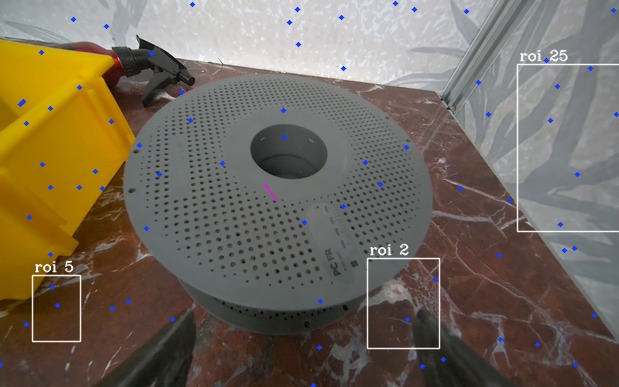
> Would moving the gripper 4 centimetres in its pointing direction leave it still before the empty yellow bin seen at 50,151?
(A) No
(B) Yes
(B)
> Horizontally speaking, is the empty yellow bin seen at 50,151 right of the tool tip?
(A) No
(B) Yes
(A)
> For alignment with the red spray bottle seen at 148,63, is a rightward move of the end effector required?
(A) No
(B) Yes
(A)
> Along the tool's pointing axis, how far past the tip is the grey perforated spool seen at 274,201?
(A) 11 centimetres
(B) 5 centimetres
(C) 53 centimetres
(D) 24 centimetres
(B)
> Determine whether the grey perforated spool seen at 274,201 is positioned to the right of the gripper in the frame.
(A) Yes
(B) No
(B)
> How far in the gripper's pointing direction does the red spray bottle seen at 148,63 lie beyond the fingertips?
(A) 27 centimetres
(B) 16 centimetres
(A)
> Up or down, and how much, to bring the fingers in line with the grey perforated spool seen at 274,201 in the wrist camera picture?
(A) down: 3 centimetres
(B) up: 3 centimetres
(B)
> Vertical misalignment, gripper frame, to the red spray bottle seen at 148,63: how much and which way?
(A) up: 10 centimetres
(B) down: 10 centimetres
(A)
